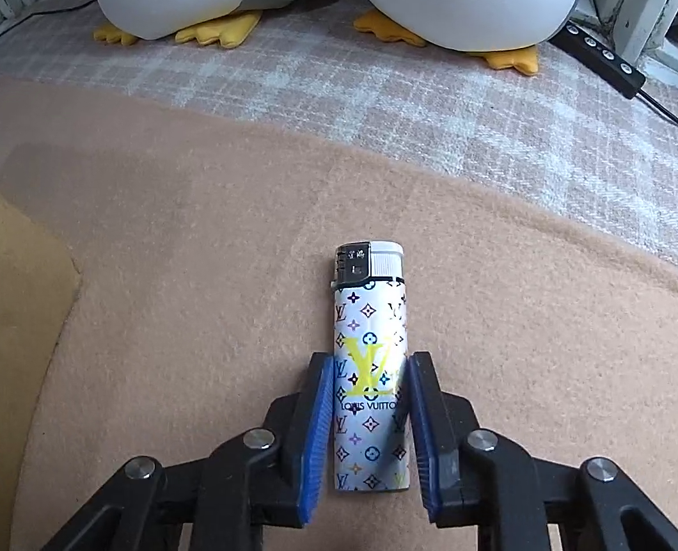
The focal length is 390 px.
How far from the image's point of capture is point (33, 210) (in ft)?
0.562

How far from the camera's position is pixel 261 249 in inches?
5.85

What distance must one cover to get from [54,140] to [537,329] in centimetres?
28.0

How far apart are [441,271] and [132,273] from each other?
0.408ft

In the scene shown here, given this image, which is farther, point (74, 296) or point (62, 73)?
point (62, 73)

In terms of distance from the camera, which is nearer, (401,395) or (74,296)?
(401,395)

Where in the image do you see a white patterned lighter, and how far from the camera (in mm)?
[369, 323], 121 mm

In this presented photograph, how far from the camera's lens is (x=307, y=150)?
0.163m

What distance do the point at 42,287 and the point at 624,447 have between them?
0.749 ft

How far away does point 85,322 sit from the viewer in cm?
14.4

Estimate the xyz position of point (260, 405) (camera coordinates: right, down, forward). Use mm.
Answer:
(-27, 44, 127)

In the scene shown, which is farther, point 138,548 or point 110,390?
point 110,390

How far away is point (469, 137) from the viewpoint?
6.39 inches

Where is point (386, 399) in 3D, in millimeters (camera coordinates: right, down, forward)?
(14, 37, 114)

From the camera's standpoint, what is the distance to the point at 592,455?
10.8 centimetres

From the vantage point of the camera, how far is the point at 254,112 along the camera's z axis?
17.9 cm

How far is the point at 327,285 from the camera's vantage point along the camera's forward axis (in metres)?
0.141

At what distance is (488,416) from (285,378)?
6.9cm
